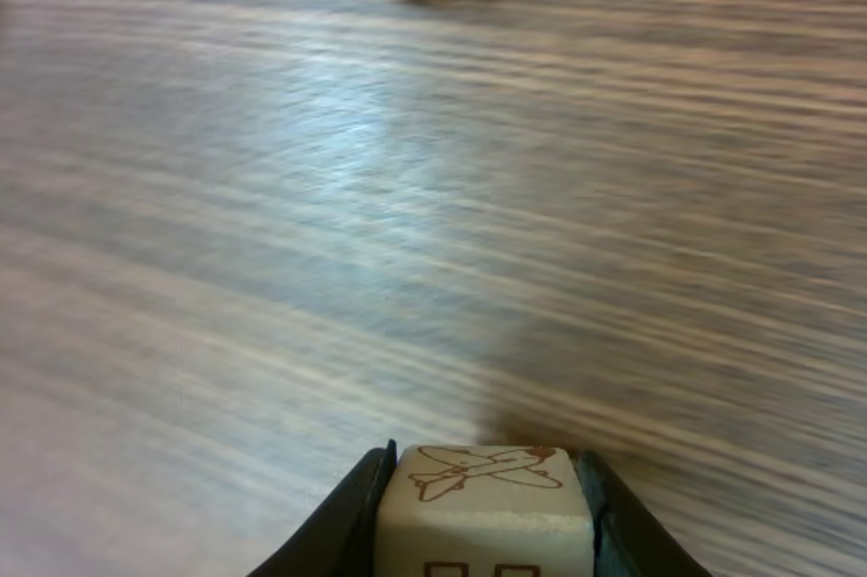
Relative to the camera, the bird cube at pixel (484, 517) sits at a depth of 3 inches.
